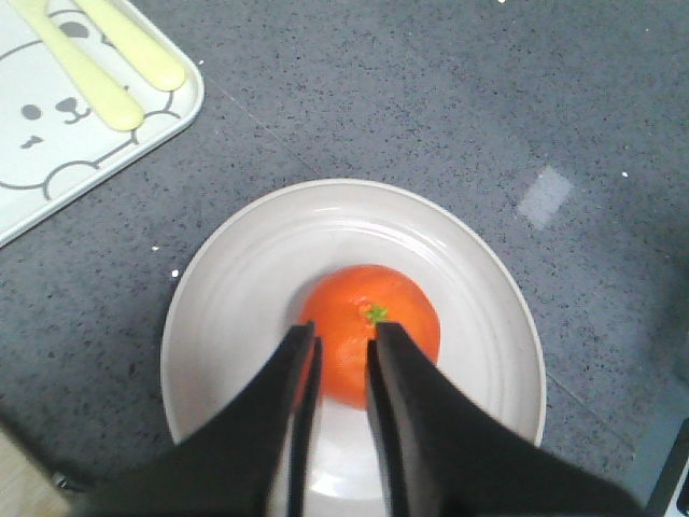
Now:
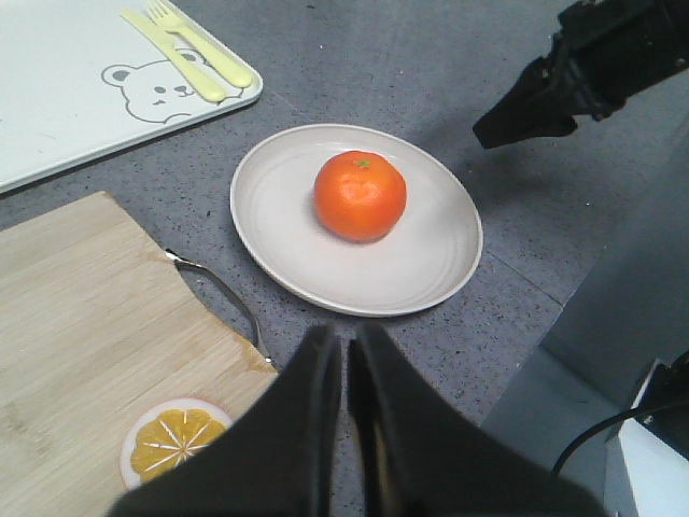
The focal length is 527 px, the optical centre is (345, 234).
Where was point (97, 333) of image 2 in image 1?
out of view
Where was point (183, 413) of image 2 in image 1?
out of view
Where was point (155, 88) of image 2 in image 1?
[23, 111]
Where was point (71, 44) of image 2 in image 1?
out of view
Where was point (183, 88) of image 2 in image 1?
[71, 104]
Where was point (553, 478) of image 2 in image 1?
on the gripper
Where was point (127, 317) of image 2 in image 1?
out of view
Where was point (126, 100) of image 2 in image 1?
out of view
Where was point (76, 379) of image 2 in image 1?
out of view
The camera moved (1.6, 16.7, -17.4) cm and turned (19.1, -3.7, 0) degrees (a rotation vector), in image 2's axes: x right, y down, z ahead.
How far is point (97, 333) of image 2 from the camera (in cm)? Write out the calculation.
Match in image 1: out of view, so can't triangulate
Depth ≈ 30.7 cm
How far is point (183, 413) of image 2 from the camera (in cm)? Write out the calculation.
Match in image 1: out of view, so can't triangulate
Depth ≈ 28.4 cm
